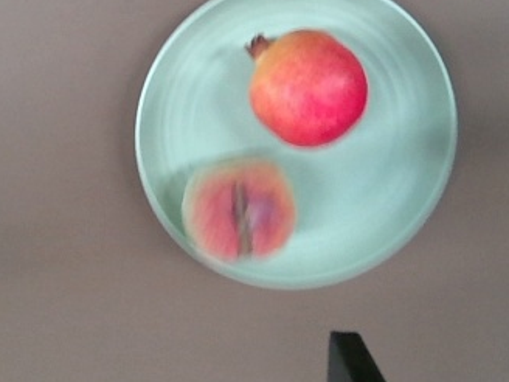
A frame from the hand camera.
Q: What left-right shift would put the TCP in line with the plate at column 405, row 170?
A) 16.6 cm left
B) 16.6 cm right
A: B
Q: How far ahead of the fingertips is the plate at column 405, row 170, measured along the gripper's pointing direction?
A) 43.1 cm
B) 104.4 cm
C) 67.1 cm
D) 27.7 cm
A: D
